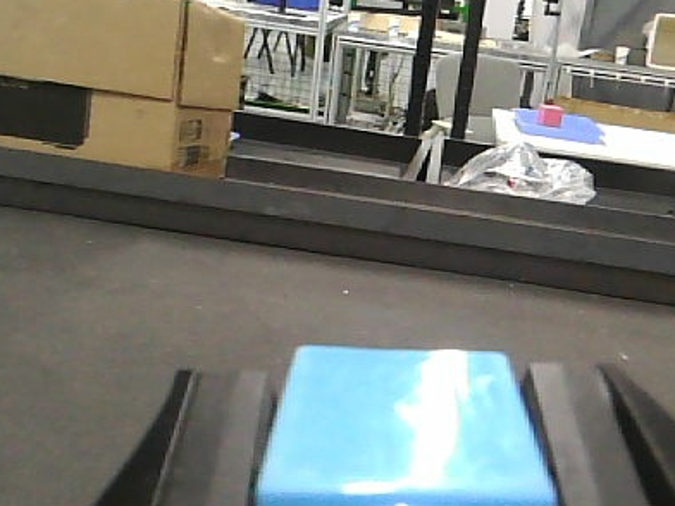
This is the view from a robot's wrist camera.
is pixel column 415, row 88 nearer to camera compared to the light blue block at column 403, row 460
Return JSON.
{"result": false}

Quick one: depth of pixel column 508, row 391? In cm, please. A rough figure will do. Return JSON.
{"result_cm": 10}

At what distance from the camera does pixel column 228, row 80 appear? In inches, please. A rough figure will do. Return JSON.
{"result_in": 48}

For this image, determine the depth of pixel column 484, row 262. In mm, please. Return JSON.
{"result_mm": 1029}

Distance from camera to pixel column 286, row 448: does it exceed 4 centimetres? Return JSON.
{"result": true}

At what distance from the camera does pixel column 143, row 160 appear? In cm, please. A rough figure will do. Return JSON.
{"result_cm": 108}

